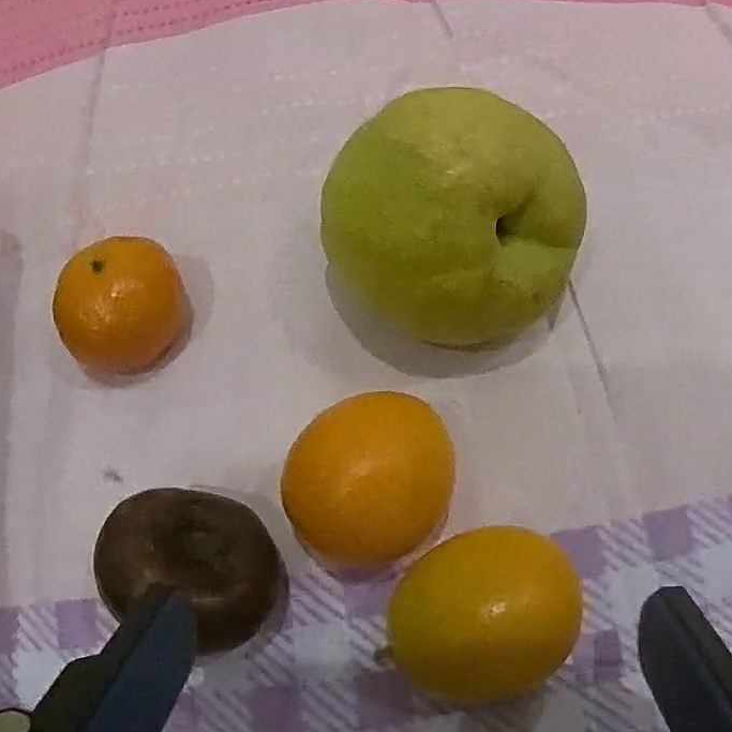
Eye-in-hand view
**Which is safer from a crop that removes the top part of the photo, the orange seen at (368, 478) or the big green fruit seen at (451, 202)?**
the orange

**Suppose the image were accidentally flipped horizontally. Would the big green fruit seen at (451, 202) then show up to the right or left of the dark brown fruit seen at (200, 546)?**
left

**Which side edge of the image is the dark brown fruit seen at (200, 546) not nearer to than the orange seen at (368, 478), left or right?**
right

**Treated as a south-up map, would the big green fruit seen at (451, 202) lie to the south of the dark brown fruit seen at (200, 546)?**
yes

